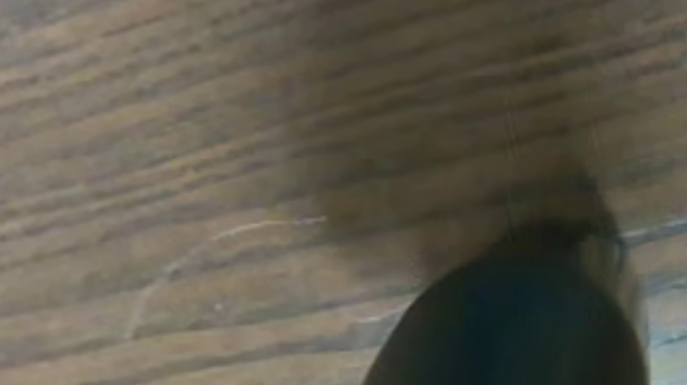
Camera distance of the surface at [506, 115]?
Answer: 0.151 m.
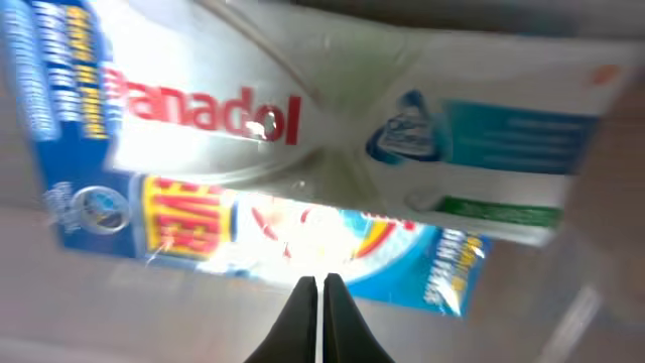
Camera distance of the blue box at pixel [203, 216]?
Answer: 0.132 m.
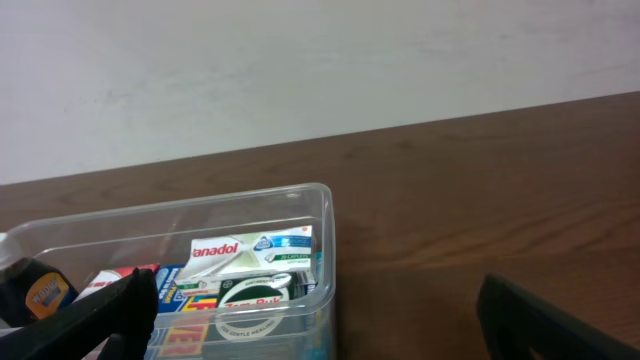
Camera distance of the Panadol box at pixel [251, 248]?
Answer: 0.281 m.
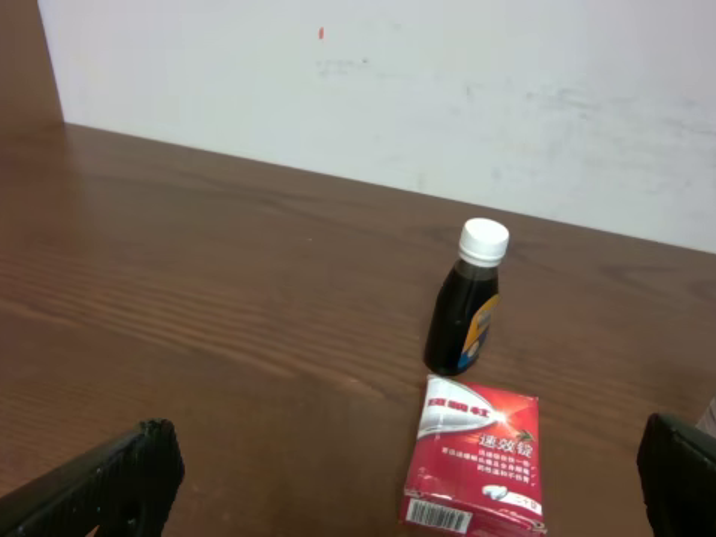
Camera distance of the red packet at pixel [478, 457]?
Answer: 0.247 m.
